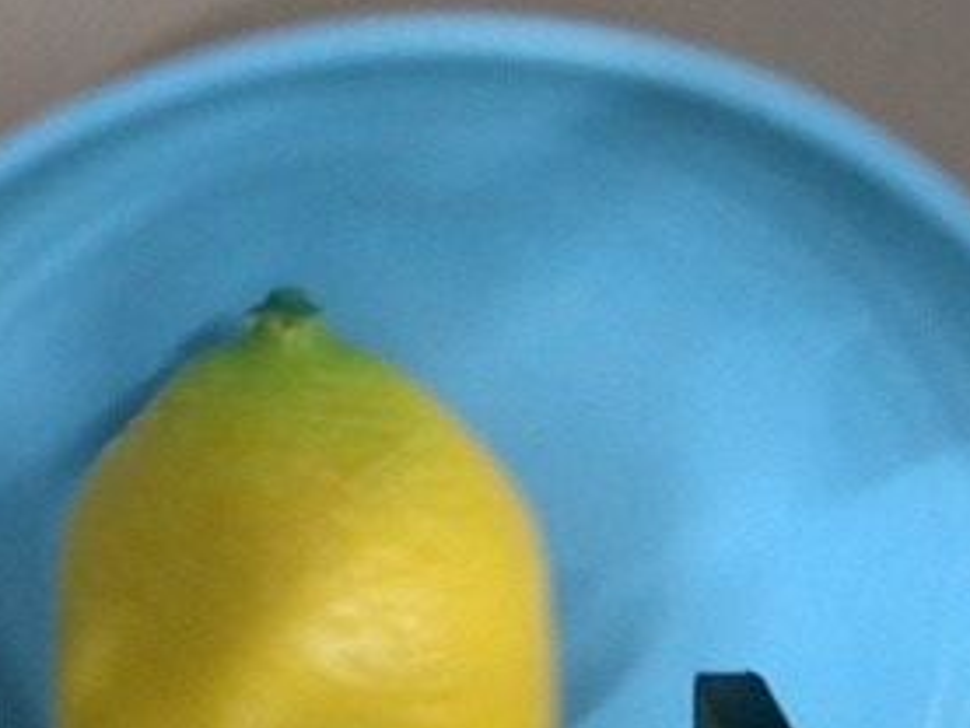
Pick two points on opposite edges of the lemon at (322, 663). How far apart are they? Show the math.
Actual size ~ 5.7 cm
Opposite edges: (57, 663), (555, 663)
Apparent size = 555 - 57 = 498 px
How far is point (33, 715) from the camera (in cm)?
19.1
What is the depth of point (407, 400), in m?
0.162
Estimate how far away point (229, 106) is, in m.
0.166
